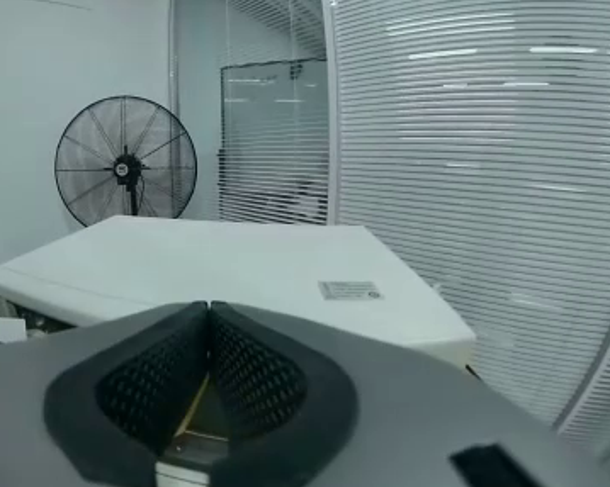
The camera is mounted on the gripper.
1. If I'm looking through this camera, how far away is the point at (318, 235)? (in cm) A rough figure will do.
I'd say 37 cm.
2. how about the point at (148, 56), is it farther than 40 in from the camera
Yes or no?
yes
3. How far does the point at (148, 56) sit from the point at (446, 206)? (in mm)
Close to 1949 mm.
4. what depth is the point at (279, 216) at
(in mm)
That's 1182 mm.
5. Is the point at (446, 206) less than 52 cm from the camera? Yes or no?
no
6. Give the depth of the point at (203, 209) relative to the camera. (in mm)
1446 mm.
